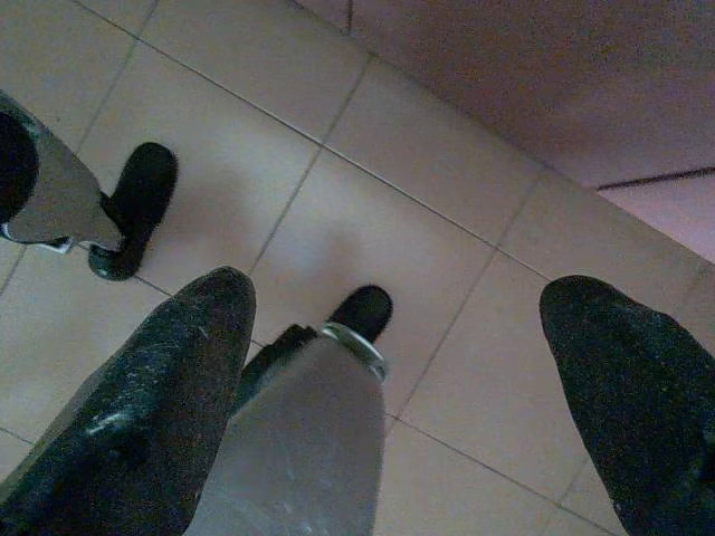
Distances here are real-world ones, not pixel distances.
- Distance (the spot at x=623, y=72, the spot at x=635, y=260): 0.414 m
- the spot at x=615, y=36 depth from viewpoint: 0.321 m
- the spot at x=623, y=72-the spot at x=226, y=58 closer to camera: the spot at x=623, y=72
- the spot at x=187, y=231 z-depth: 0.634 m
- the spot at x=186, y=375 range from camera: 0.064 m
